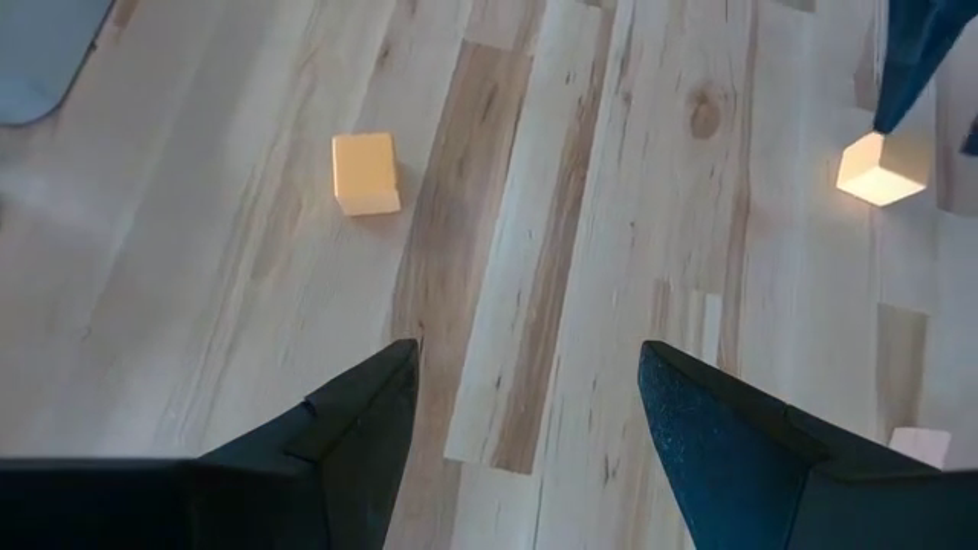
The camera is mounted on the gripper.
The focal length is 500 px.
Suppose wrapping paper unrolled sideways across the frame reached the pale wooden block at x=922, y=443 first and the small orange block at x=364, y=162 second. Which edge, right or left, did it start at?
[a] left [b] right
b
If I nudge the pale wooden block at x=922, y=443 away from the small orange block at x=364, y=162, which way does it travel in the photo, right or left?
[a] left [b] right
b
